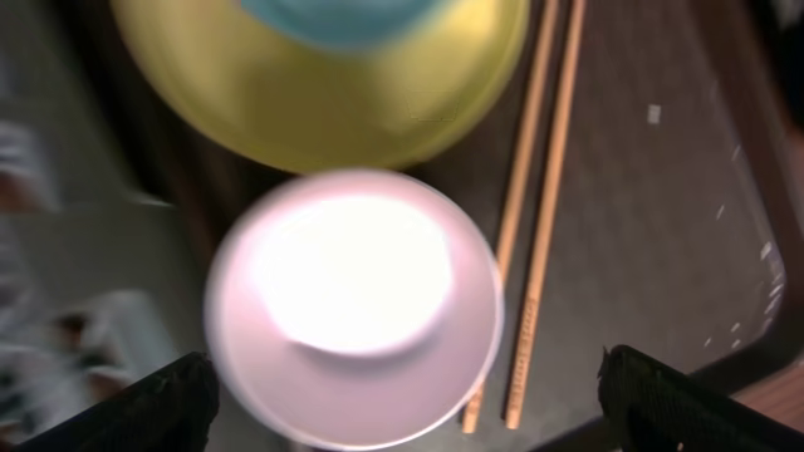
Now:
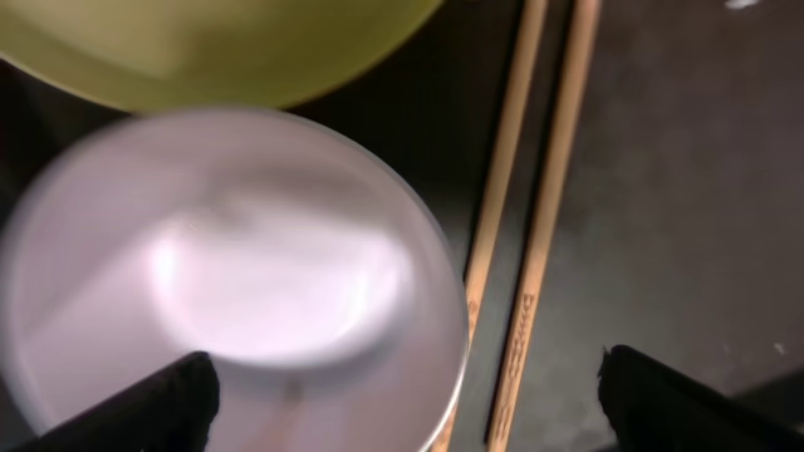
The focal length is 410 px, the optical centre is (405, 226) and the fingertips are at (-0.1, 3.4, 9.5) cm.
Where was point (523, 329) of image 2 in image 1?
[528, 324]
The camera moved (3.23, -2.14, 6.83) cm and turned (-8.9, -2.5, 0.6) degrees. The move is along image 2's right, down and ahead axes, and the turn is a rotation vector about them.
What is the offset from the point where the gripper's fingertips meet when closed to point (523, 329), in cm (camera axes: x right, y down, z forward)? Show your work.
Match in image 1: (528, 324)
Lens distortion: small
With the camera's turn undone = (528, 324) rotated by (8.9, 2.5, -0.6) degrees = (545, 258)
Shift in y = 258 - 329 = -71 px
Pixels from centre = 258 - 226 = 32 px
Depth = (focal length · move down - pixels from centre · move ahead) / shift = (410 · (-2.14) - 32 · 6.83) / (-71) = (-877.4 - 218.56) / (-71) = -1095.96 / (-71) = 15.4 cm
Right of the camera = (x - centre x) · depth / focal length = (523 - 405) · 15.4 / 410 = 4.4 cm
Down from the camera = (y - centre y) · depth / focal length = (329 - 226) · 15.4 / 410 = 3.9 cm
From the fingertips = (right, down, depth) - fingertips = (4.4, 3.9, 15.4) - (-0.1, 3.4, 9.5) = (4.5, 0.5, 5.9) cm
Is that point where the fingertips would close? no
